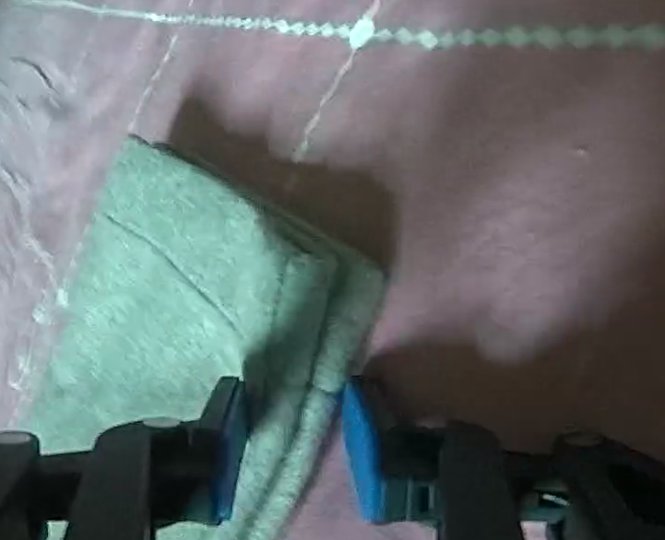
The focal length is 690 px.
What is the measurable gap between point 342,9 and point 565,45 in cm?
8.4

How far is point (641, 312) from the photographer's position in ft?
0.347

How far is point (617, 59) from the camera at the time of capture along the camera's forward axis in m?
0.120

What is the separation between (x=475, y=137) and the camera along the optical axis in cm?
14.3

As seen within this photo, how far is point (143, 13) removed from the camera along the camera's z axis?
1.122 feet

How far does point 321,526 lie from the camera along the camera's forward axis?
0.443 feet

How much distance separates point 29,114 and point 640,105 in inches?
18.46

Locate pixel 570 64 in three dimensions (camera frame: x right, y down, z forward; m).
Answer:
(0.048, -0.041, 0.129)

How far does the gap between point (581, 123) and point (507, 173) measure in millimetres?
18

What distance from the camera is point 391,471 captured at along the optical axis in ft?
0.327

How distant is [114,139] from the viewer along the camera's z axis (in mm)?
314

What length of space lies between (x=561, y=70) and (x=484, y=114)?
20 mm

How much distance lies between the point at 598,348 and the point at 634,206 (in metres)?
0.025

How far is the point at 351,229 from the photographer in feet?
0.528

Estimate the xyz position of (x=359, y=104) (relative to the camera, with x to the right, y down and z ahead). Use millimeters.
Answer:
(7, -43, 176)

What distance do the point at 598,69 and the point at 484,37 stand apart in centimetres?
3.4

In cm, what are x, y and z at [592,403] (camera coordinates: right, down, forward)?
(4.4, 2.3, 10.9)

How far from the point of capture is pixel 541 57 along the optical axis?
135 mm
